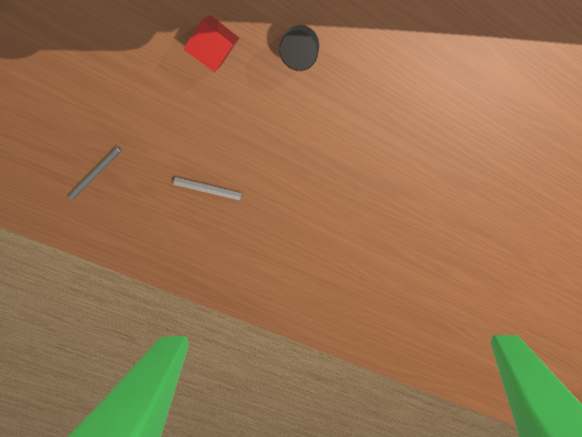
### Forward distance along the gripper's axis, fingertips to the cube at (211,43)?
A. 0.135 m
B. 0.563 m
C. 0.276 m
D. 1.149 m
C

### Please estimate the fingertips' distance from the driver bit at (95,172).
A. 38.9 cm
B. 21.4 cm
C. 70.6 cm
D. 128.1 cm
A

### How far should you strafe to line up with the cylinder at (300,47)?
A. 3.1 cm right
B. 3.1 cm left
B

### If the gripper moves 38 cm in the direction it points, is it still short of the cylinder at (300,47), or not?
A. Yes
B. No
B

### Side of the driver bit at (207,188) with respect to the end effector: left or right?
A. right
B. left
B

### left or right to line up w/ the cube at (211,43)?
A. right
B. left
B

